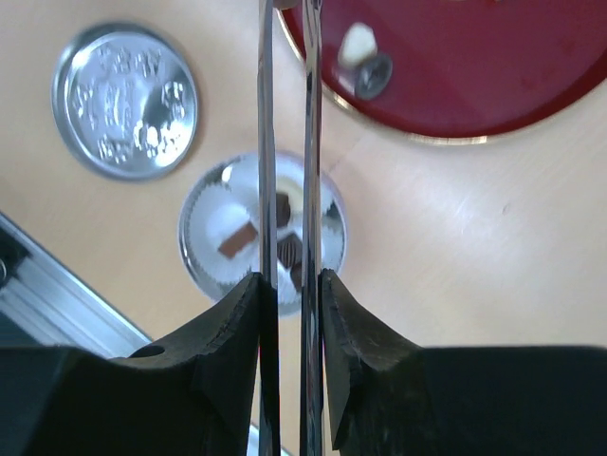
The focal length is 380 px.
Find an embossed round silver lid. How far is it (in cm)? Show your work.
Location: (125, 97)
Edges: (124, 24), (124, 179)
Apparent span = 179 - 24 = 155 px
True span ≈ 13.5 cm
Depth = focal length · true span / apparent span = 380 · 13.5 / 155 = 33.1 cm
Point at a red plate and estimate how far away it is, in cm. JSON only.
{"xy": [486, 66], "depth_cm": 30.5}
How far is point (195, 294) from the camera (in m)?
0.374
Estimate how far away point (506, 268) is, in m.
0.341
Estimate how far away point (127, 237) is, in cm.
36.8
